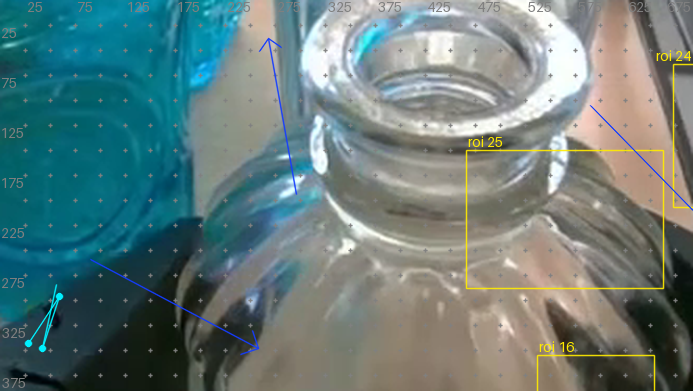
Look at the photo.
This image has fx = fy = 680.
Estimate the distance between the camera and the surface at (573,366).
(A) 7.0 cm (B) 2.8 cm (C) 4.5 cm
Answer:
(A)
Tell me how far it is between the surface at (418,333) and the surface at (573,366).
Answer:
1.6 cm.
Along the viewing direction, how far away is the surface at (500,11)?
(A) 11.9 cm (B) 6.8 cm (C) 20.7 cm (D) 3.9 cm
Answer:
(B)
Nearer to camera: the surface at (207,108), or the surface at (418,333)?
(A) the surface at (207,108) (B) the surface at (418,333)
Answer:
(B)
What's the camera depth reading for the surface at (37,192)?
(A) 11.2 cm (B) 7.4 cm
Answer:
(A)
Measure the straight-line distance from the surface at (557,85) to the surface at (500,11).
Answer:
1.0 cm.
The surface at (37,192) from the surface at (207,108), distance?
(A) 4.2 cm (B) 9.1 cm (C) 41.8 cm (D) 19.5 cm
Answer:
(B)
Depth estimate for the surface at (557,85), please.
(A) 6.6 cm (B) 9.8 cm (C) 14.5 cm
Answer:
(A)
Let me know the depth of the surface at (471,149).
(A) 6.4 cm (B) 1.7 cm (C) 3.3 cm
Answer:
(A)
